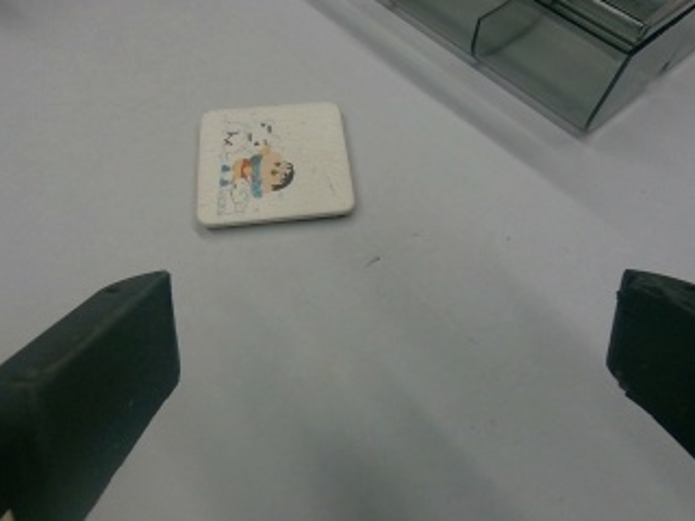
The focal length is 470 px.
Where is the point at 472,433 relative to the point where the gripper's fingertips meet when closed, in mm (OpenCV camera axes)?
(28, 45, 28)

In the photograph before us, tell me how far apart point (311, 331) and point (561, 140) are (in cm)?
13.2

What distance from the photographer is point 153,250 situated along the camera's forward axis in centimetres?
17.0

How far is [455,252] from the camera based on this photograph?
170mm

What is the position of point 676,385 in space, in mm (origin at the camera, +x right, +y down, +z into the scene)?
(55, 21, 78)

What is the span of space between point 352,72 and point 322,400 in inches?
5.84

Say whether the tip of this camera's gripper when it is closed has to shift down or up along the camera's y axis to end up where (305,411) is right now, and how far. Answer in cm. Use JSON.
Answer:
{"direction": "down", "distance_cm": 3.9}

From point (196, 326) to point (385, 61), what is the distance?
0.484 ft

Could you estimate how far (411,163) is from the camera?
190mm

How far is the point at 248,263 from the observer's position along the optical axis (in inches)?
6.59

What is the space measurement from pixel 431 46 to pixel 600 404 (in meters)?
0.173

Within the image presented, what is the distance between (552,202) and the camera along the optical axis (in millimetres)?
181

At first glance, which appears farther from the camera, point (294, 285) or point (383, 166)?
point (383, 166)

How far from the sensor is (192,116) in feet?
0.665

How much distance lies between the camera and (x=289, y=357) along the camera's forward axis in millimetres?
151

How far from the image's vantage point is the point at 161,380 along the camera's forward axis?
8.6cm

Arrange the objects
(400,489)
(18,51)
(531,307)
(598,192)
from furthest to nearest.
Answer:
(18,51)
(598,192)
(531,307)
(400,489)

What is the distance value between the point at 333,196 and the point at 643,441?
0.417ft

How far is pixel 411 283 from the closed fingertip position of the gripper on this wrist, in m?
0.053

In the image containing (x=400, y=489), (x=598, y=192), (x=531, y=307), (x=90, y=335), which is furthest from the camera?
(x=598, y=192)

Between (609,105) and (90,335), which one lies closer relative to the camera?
(90,335)

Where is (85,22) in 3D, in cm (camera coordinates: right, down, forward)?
(-13.0, -11.9, 23.4)

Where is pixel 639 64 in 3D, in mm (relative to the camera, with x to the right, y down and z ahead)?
(111, -75, 177)

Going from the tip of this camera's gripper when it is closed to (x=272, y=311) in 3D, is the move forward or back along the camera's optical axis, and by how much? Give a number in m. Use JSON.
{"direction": "forward", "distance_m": 0.046}

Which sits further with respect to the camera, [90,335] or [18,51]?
[18,51]

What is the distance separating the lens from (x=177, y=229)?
0.572 feet
